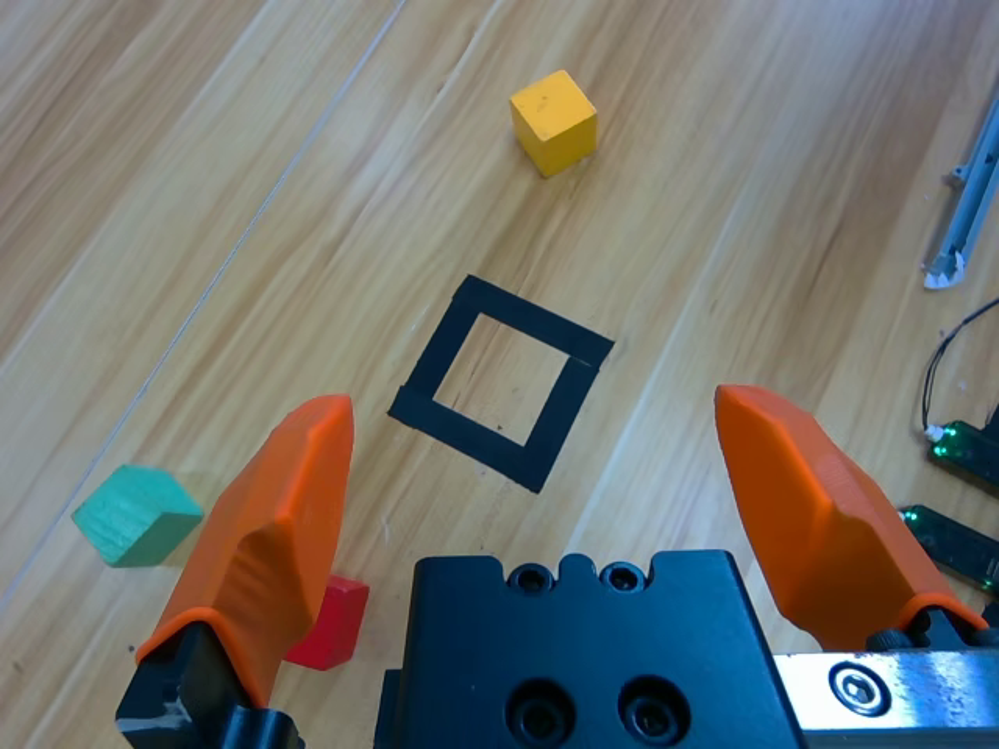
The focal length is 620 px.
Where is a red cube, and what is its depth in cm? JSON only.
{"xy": [328, 646], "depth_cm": 29.9}
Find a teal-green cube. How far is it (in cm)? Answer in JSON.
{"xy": [141, 514], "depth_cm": 32.9}
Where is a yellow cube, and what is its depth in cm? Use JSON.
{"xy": [553, 113], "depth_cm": 37.2}
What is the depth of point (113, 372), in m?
0.401
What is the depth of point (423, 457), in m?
0.363
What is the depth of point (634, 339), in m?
0.368
